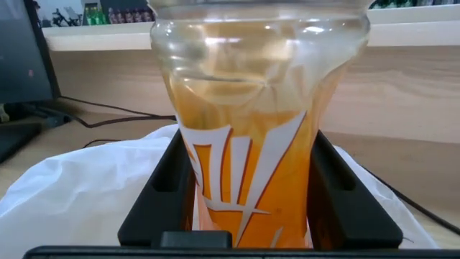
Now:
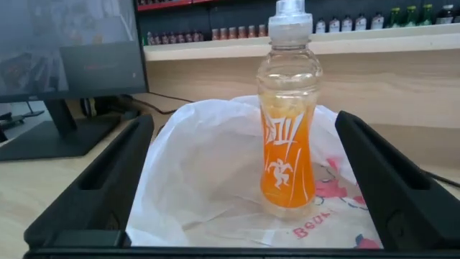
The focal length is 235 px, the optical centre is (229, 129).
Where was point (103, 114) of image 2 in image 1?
[19, 120]
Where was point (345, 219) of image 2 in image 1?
out of view
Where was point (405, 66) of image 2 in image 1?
[418, 62]
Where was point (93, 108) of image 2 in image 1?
[2, 111]
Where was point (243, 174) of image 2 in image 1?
hidden
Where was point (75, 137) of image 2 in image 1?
out of view
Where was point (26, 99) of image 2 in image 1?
out of view
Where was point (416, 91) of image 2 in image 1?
[429, 96]
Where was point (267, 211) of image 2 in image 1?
out of view
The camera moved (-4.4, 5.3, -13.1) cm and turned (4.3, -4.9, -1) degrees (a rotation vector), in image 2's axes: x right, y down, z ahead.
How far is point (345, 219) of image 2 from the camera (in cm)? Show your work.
Match in image 1: out of view, so can't triangulate
Depth by eye ≈ 27.2 cm
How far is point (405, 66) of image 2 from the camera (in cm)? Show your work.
Match in image 1: (418, 62)
Lens distortion: small
Without the rotation = (418, 62) rotated by (-4.3, 4.9, 1) degrees = (451, 80)
Disparity in x = 451 - 405 = 46 px
Pixels from centre = 451 - 229 = 222 px
Depth = (focal length × move right - pixels from centre × move ahead) / disparity = (235 × (-4.4) - 222 × (-13.1)) / 46 = (-1034 - (-2908.2)) / 46 = 1874.2 / 46 = 40.7 cm
